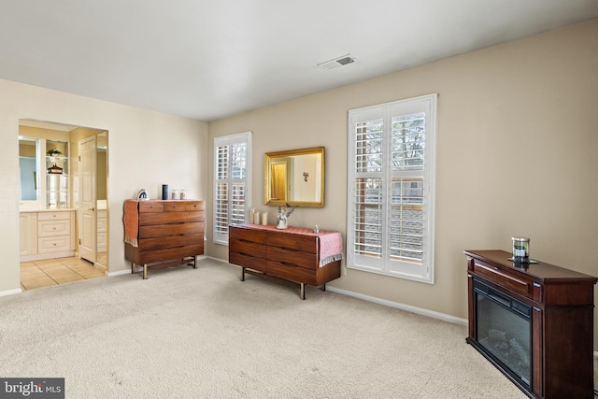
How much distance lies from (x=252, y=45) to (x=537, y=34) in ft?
7.98

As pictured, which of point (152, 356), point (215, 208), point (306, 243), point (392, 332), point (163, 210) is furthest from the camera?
point (215, 208)

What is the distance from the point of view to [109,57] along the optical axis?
2.99 metres

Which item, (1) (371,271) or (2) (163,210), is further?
(2) (163,210)

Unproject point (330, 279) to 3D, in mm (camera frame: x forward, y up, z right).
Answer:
(3639, -967, 377)

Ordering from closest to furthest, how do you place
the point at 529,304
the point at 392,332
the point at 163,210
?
the point at 529,304, the point at 392,332, the point at 163,210

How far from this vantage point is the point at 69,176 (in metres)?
6.06

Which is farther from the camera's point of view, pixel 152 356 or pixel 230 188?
pixel 230 188

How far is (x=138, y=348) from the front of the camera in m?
2.46

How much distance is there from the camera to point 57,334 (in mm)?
2670

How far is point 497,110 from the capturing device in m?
2.74

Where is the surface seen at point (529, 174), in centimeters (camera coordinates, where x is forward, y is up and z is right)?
(259, 22, 197)

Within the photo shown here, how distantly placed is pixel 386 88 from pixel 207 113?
10.1 ft

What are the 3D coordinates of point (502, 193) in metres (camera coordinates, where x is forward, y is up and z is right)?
(2.73, 0.05, 1.83)

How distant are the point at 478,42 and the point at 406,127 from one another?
939mm

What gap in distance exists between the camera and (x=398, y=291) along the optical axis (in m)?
3.34

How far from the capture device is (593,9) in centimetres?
220

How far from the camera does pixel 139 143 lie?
191 inches

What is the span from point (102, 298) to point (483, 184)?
4.35 m

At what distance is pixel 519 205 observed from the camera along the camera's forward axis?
264 centimetres

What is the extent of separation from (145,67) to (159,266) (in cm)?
285

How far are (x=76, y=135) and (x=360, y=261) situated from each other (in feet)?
19.1

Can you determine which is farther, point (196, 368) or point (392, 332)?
point (392, 332)
